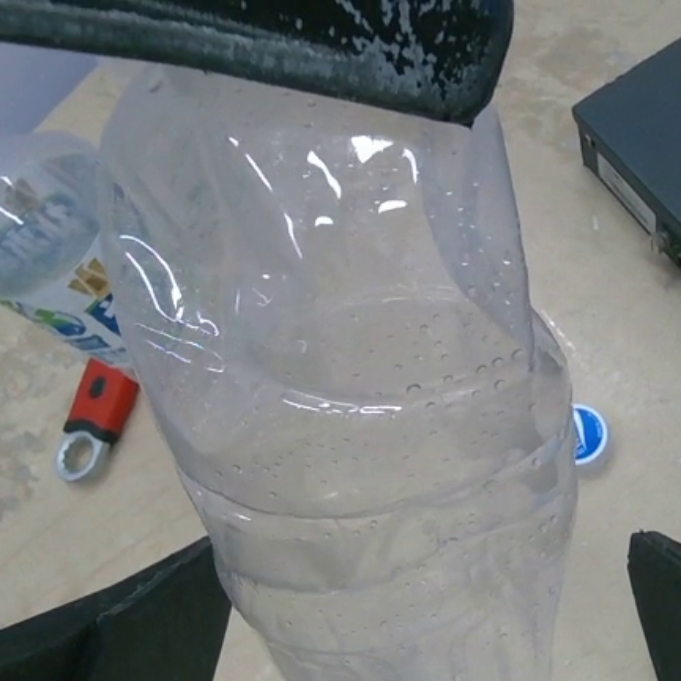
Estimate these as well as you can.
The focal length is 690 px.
Always grabbing the leftmost remaining item in view, which of the blue-topped white cap at x=591, y=426 or the labelled bottle at x=11, y=182 gets picked second? Answer: The blue-topped white cap.
Would the labelled bottle at x=11, y=182 mostly fit inside a crop of the image's right half? Answer: No.
